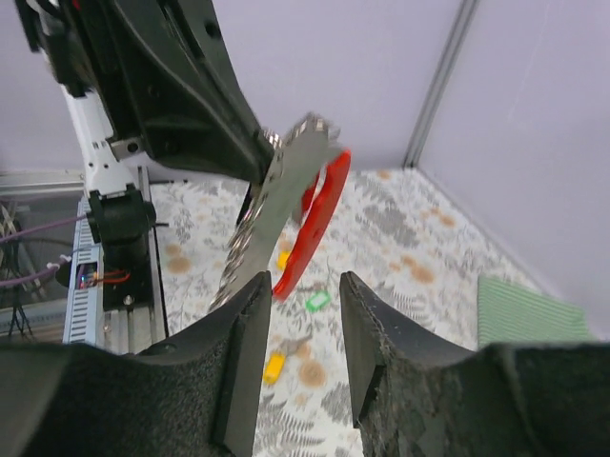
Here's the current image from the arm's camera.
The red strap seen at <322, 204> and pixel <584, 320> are seventy-two centimetres apart.
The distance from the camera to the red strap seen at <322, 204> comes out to nineteen centimetres.
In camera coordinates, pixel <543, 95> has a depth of seventy-three centimetres.
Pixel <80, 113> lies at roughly forty-seven centimetres from the camera.
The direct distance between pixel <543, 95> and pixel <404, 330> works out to eighty-three centimetres.
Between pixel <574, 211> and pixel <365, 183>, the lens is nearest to pixel <574, 211>.
